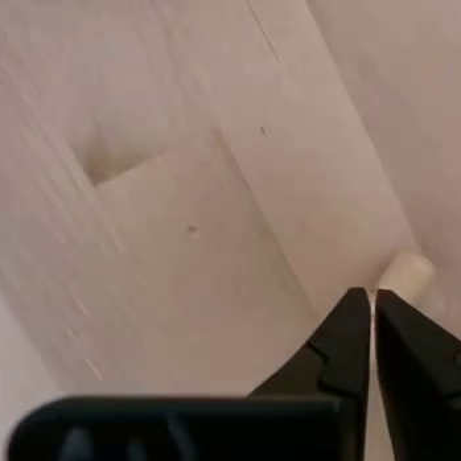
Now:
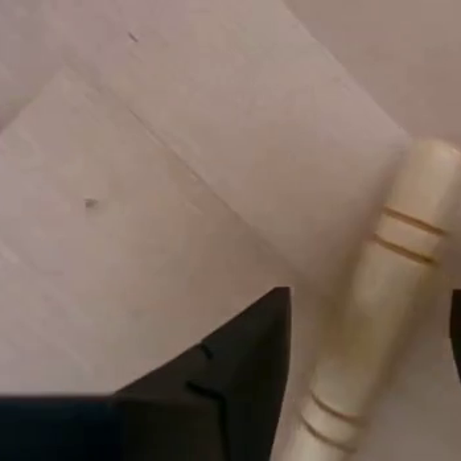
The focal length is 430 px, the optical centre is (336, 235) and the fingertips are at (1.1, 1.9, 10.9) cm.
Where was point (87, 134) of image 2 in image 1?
[208, 182]
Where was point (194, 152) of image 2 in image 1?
[276, 219]
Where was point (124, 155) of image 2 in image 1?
[228, 204]
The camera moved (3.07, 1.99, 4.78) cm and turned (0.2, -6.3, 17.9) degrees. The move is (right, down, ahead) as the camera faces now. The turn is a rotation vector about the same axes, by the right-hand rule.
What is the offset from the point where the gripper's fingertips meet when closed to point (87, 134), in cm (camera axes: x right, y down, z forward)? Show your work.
Match in image 1: (208, 182)
Lens distortion: small
With the camera's turn undone = (208, 182) rotated by (-0.2, 6.3, -17.9) degrees = (248, 218)
Disparity in x = 248 − 87 = 161 px
Pixels from centre = 248 − 336 = -88 px
Depth = (focal length × move right − pixels from centre × move ahead) / disparity = (430 × 3.07 − (-88) × 4.78) / 161 = (1320.1 − (-420.64)) / 161 = 1740.74 / 161 = 10.8 cm
Right of the camera = (x − centre x) × depth / focal length = (87 − 336) × 10.8 / 430 = -6.3 cm
Down from the camera = (y − centre y) × depth / focal length = (134 − 235) × 10.8 / 430 = -2.5 cm
Offset = (right, down, depth) − fingertips = (-6.3, -2.5, 10.8) − (1.1, 1.9, 10.9) = (-7.4, -4.4, -0.1) cm
Between the fingers? no
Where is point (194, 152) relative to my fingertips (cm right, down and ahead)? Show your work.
Match in image 1: (276, 219)
Lens distortion: small
With the camera's turn undone = (276, 219) rotated by (-0.2, 6.3, -17.9) degrees = (321, 232)
Disparity in x = 321 − 194 = 127 px
Pixels from centre = 321 − 336 = -15 px
Depth = (focal length × move right − pixels from centre × move ahead) / disparity = (430 × 3.07 − (-15) × 4.78) / 127 = (1320.1 − (-71.7)) / 127 = 1391.8 / 127 = 11.0 cm
Right of the camera = (x − centre x) × depth / focal length = (194 − 336) × 11.0 / 430 = -3.6 cm
Down from the camera = (y − centre y) × depth / focal length = (152 − 235) × 11.0 / 430 = -2.1 cm
Offset = (right, down, depth) − fingertips = (-3.6, -2.1, 11.0) − (1.1, 1.9, 10.9) = (-4.7, -4.0, 0.1) cm
Between the fingers? no
